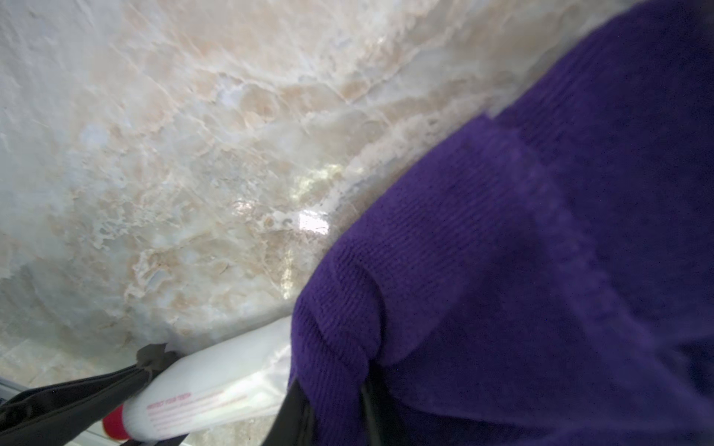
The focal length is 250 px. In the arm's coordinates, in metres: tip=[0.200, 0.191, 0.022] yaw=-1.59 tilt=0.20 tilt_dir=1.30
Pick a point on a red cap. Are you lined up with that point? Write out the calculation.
Red cap: at (112, 422)
Going straight down, the gripper lands at: (354, 331)
Gap right in the image: about -0.115 m
Gap up in the image: about -0.050 m
Image right, in the arm's axes = (cos(yaw), sin(yaw)) = (cos(-1.59), sin(-1.59)) = (-0.019, -1.000)
Image up, in the arm's axes = (-sin(yaw), cos(yaw)) = (1.000, -0.019)
Move = gap right * image right + gap up * image up = -0.115 * (-0.019, -1.000) + (-0.050) * (1.000, -0.019) = (-0.048, 0.116) m
Goal = tip + move = (0.200, 0.191) + (-0.048, 0.116) = (0.152, 0.307) m
Distance to move = sqrt((-0.048)^2 + 0.116^2) = 0.126 m
Lined up (within 0.02 m)? 0.126 >= 0.02, so no
